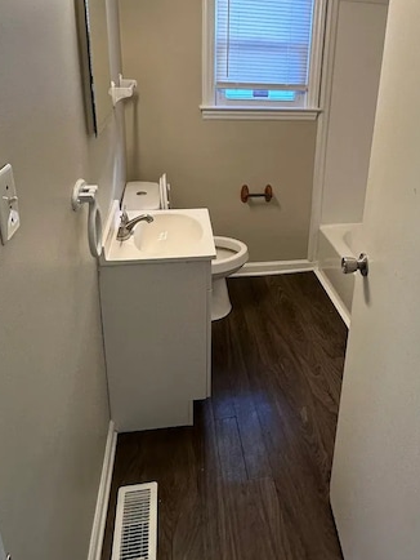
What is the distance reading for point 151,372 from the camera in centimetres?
192

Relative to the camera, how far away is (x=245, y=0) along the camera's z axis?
2.26 meters

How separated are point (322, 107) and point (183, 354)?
1.77 meters

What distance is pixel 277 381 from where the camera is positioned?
2.22 metres

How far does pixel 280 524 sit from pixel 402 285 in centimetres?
108

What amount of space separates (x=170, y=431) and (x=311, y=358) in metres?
0.80

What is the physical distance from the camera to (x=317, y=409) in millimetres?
2052

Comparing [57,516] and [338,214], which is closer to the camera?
[57,516]

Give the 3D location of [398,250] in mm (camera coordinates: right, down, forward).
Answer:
(448, -71, 961)

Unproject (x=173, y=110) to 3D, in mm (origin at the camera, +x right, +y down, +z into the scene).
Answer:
(-222, -1052, 2521)

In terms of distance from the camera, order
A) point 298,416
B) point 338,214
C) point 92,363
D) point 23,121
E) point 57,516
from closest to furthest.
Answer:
point 23,121
point 57,516
point 92,363
point 298,416
point 338,214

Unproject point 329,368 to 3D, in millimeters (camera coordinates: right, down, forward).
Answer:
(631, 431, 2275)

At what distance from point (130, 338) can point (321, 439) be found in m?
0.90

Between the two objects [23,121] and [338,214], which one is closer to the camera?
[23,121]

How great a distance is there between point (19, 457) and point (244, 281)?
7.36ft

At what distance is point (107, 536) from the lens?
66.7 inches

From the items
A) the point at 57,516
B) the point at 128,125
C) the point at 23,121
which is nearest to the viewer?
the point at 23,121

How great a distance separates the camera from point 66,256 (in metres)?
1.21

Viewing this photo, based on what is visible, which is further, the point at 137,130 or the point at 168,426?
the point at 137,130

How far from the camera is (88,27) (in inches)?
51.0

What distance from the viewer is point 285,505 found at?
1712mm

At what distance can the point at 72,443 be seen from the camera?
52.1 inches

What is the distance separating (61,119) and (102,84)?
1.87 ft
